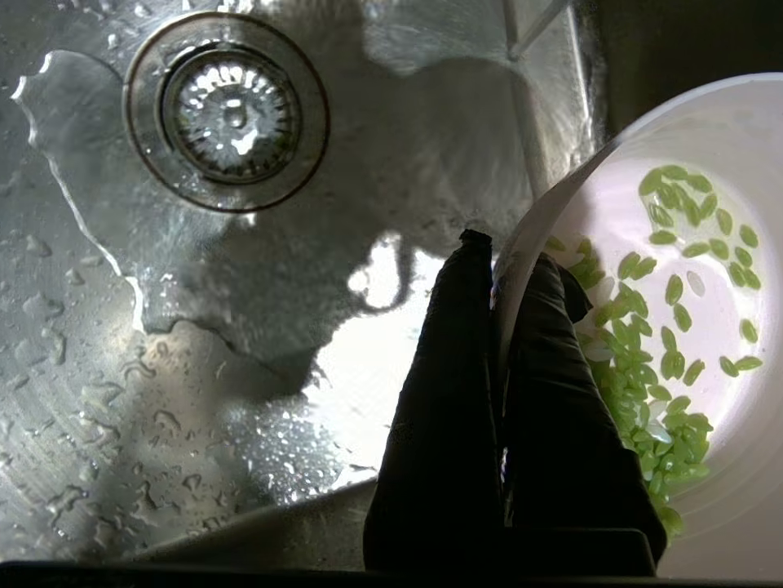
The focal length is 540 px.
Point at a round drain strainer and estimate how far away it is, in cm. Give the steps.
Pixel: (223, 91)
Endpoints: (159, 178), (293, 45)
Apparent size = sqrt((293 - 159)^2 + (178 - 45)^2) = 189 px
Actual size ≈ 11.0 cm
Depth = focal length * actual size / apparent size = 540 * 11.0 / 189 = 31.4 cm
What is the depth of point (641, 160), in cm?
15.4
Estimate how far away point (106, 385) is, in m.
0.329
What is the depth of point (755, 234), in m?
0.162
